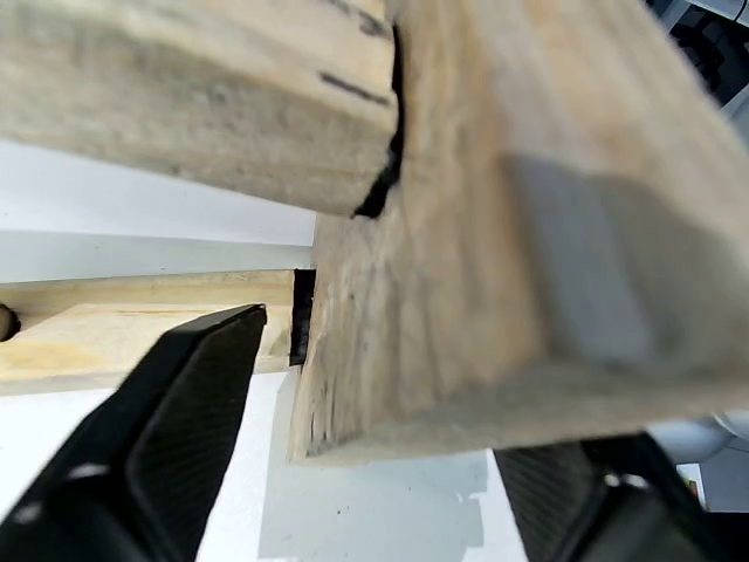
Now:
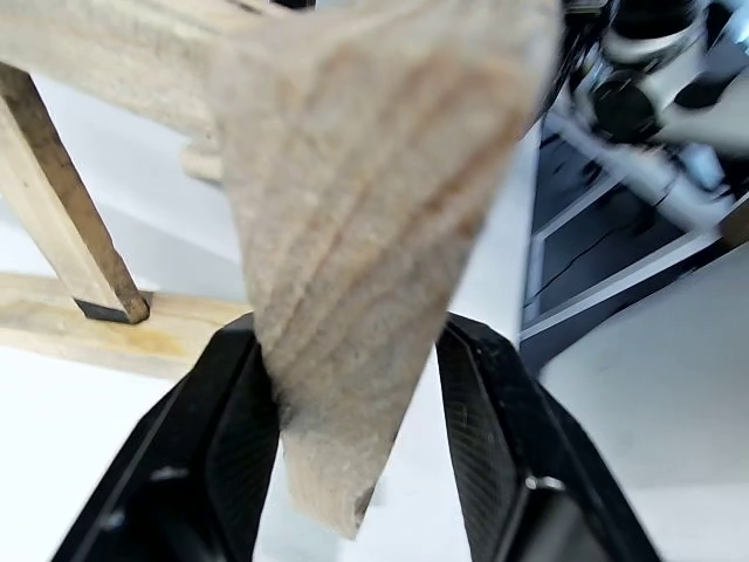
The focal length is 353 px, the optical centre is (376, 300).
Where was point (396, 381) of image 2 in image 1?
moved
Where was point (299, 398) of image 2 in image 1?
moved
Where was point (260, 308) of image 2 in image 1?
moved
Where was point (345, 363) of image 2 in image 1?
moved
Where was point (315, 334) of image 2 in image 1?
moved
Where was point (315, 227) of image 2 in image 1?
moved
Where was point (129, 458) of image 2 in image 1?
on the gripper
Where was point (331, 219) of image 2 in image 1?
moved
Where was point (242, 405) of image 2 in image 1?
on the gripper
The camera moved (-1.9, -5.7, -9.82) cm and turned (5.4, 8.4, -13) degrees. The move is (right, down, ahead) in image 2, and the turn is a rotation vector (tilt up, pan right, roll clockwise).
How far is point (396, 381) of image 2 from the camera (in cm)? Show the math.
Same point in image 1: it moved, so can't triangulate
Depth ≈ 6.4 cm
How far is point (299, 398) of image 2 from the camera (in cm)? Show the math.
Same point in image 1: it moved, so can't triangulate
Depth ≈ 7.3 cm
